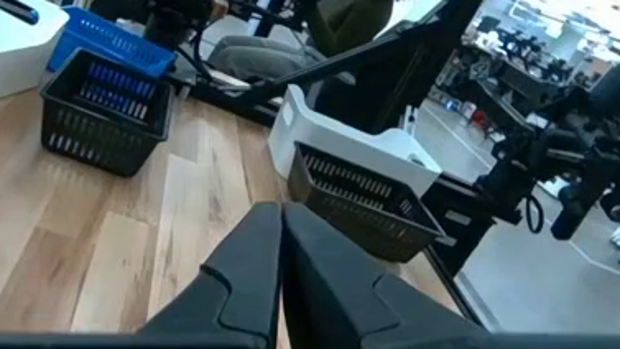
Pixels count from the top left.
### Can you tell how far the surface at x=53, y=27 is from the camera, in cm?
52.2 cm

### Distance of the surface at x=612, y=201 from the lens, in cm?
75.5 cm

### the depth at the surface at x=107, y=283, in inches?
13.8 in

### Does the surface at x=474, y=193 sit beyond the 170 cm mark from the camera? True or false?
False

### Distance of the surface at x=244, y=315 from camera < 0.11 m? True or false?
True

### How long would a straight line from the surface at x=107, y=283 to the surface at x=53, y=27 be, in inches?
12.4 in

